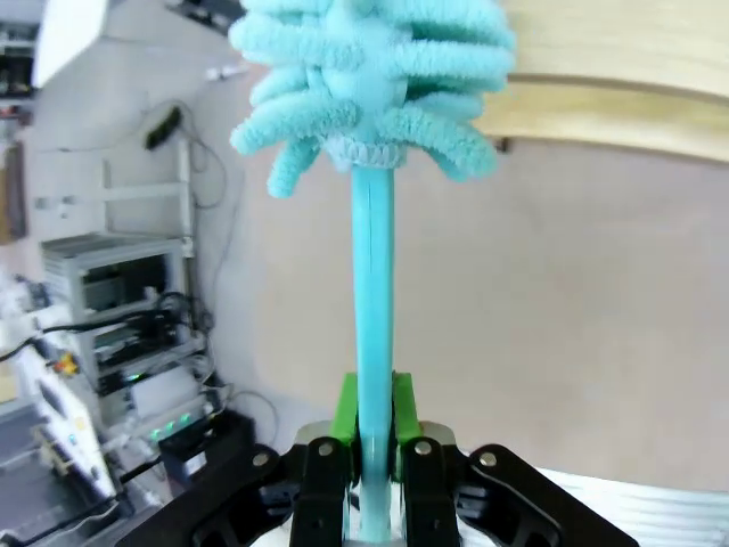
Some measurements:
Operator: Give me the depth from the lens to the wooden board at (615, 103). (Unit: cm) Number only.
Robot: 24
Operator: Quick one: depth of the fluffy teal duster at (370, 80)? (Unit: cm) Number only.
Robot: 9
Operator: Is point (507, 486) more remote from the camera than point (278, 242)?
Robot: No.
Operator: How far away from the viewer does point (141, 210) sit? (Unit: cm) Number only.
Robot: 219
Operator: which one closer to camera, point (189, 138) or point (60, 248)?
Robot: point (60, 248)
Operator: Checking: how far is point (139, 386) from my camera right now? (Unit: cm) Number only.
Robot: 180
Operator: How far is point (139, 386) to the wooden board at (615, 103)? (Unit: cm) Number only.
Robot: 216
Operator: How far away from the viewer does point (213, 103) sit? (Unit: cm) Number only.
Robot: 178
